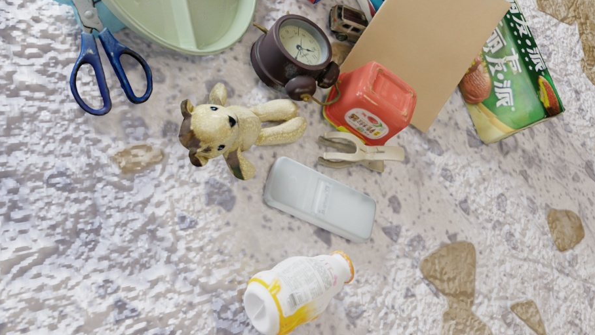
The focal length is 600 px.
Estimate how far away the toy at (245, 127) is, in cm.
61.3
